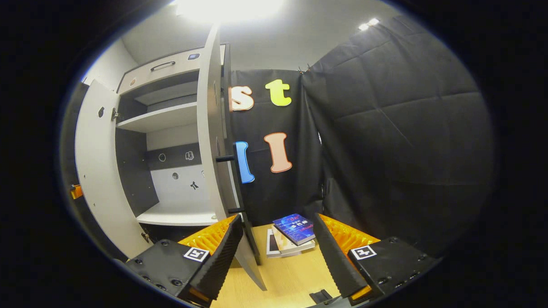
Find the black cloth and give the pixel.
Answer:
(394, 134)

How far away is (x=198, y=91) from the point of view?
16.1 centimetres

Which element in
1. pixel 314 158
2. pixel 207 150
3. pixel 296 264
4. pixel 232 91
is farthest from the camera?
pixel 314 158

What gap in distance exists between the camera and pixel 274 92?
106.2 cm

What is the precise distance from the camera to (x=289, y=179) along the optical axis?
1.084 meters

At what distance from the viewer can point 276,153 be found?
1044 millimetres

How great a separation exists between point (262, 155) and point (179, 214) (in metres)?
0.690

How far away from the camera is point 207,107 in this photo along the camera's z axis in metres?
0.171

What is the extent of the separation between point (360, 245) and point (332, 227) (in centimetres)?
3.7

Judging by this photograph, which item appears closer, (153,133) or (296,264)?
(296,264)

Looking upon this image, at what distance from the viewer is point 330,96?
81.7 cm

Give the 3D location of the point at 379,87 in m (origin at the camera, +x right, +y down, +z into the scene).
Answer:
(0.477, -0.349, 0.467)

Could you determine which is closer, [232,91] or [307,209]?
[232,91]

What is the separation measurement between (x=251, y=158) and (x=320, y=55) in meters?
1.257

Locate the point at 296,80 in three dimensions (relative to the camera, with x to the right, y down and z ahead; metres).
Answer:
(0.193, -0.743, 1.127)

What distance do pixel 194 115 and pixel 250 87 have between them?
68.5 cm

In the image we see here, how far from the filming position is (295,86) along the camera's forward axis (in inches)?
44.15

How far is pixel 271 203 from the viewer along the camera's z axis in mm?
1035
